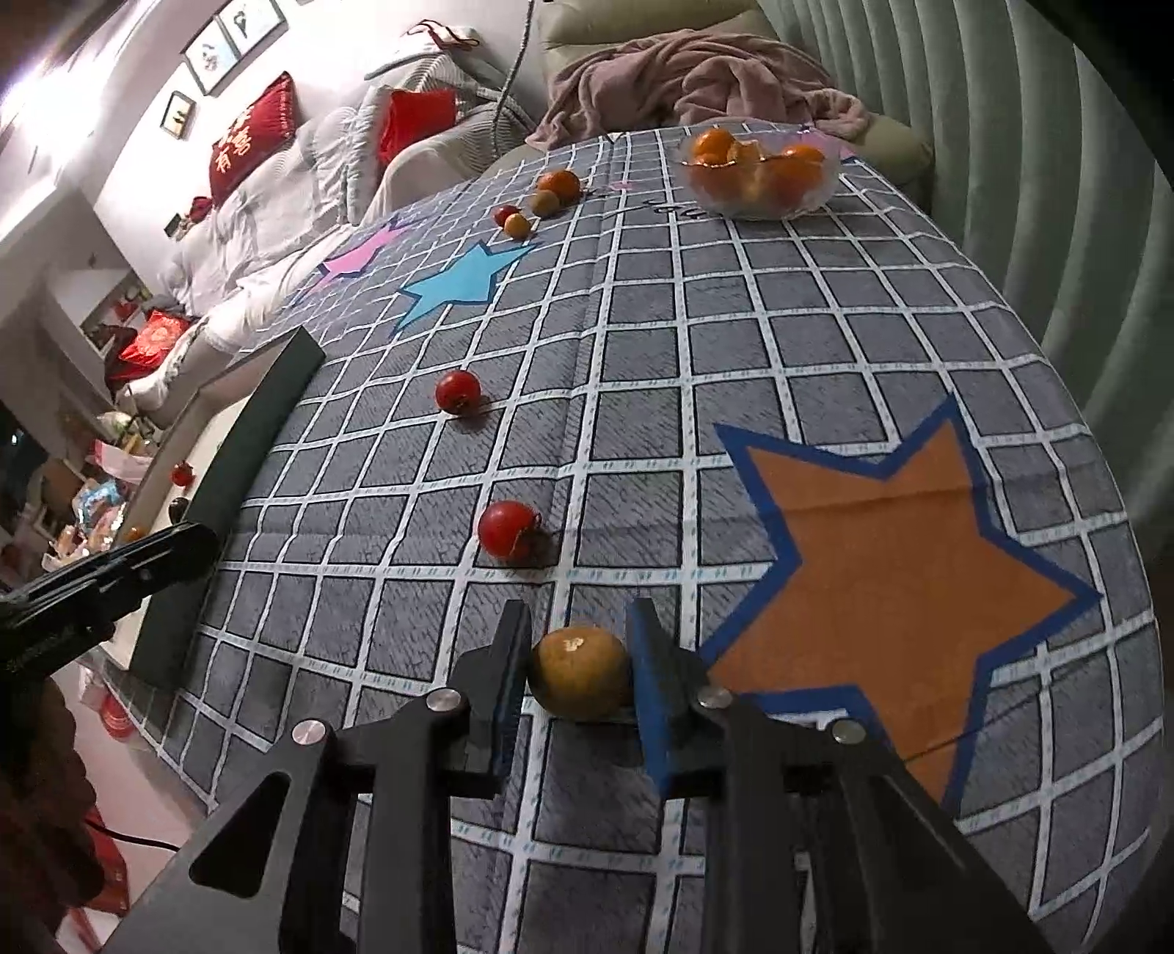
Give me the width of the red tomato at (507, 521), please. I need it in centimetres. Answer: It's about 1.7 centimetres across.
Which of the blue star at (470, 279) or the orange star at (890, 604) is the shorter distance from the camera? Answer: The orange star, it seems.
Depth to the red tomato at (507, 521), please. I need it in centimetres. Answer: Depth: 14.5 centimetres.
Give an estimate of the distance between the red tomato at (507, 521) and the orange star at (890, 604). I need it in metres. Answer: Somewhere around 0.122 metres.
